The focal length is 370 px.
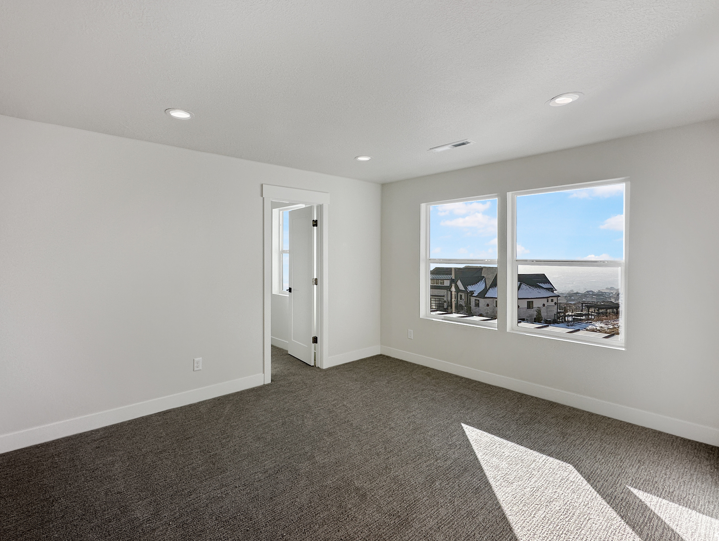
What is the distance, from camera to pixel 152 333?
333 cm

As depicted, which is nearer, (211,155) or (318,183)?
(211,155)

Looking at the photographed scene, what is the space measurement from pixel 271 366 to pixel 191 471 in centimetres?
225

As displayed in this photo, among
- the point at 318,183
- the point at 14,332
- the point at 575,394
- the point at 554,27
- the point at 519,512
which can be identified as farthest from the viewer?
the point at 318,183

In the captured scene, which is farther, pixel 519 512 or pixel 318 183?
pixel 318 183

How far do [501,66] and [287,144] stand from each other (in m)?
1.97

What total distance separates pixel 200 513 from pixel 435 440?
1.65 meters

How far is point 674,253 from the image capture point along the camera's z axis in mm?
2882

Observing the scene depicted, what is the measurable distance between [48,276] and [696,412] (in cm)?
504

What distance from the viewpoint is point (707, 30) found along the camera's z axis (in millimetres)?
1631

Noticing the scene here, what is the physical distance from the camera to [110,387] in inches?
123

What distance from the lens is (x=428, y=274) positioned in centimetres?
486

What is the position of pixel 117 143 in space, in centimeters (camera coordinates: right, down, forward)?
(-202, -107, 310)

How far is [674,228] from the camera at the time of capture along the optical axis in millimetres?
2878

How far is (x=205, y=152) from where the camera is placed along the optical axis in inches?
141

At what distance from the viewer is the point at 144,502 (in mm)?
2140

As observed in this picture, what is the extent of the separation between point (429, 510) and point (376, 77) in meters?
2.45

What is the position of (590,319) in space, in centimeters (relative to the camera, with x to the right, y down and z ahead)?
(215, 45, 345)

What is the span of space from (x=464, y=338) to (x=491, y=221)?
4.52ft

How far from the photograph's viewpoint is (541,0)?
146 cm

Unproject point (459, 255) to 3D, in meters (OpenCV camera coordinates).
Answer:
(1.22, -0.18, 4.50)

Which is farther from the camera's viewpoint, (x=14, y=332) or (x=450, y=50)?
(x=14, y=332)

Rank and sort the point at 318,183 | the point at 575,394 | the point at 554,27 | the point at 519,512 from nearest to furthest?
the point at 554,27
the point at 519,512
the point at 575,394
the point at 318,183
